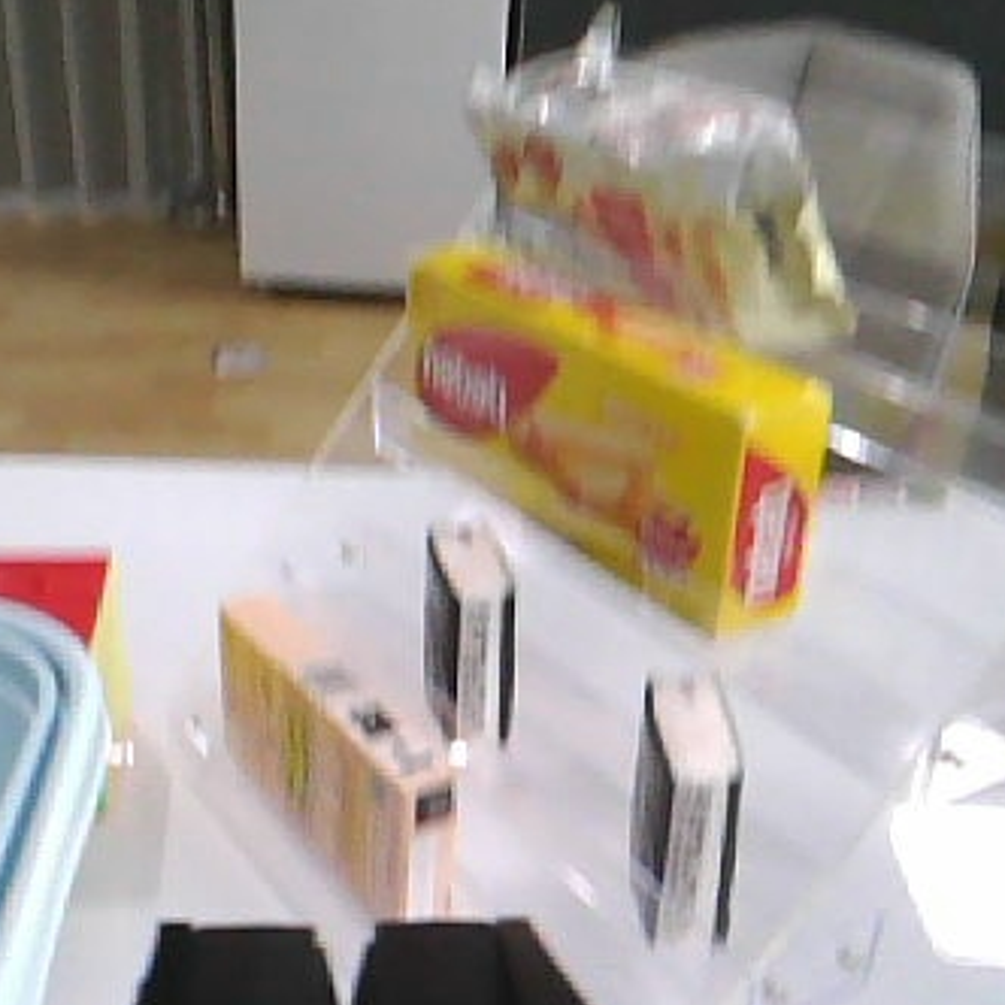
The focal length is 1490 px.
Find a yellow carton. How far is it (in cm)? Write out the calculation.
Position in the image: (652, 440)
Endpoints: (563, 538), (655, 314)
Size in pixels = √((655 - 563)² + (538 - 314)²) = 242 px
Physical size ≈ 8.7 cm
Distance = focal length × physical size / size in pixels = 1490 × 8.7 / 242 = 53.6 cm
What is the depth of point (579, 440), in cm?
53.3
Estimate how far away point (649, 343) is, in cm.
50.6
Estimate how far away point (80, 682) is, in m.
0.413
